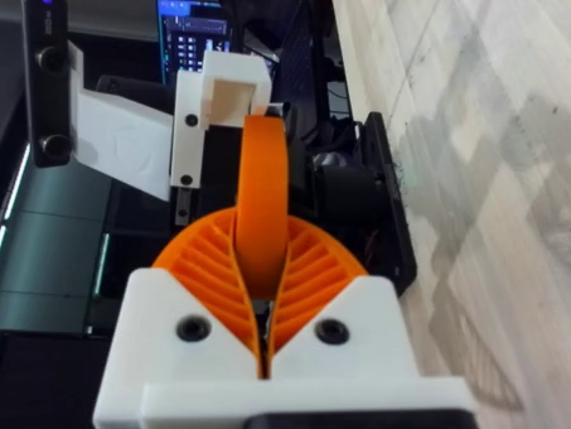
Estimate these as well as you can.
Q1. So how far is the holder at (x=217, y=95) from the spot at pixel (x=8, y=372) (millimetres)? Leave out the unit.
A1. 1586

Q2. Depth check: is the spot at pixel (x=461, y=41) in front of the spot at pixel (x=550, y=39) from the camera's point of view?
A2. nope

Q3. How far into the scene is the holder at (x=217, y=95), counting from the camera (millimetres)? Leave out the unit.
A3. 227

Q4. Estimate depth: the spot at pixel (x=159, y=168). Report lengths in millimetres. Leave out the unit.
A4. 312

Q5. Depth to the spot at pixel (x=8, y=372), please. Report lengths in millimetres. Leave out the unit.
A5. 1429

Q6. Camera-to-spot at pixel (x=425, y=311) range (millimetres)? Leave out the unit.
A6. 372

